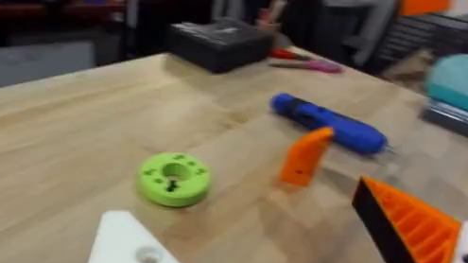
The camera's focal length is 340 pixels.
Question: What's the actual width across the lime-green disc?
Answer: 0.087 metres

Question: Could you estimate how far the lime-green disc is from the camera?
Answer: 0.441 metres

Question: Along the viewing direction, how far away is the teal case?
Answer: 0.684 metres

